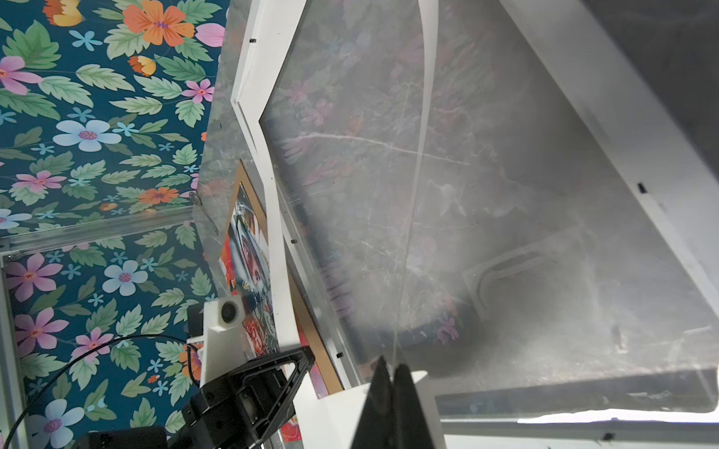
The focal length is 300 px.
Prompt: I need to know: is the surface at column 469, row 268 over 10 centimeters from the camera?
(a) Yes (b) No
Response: (a) Yes

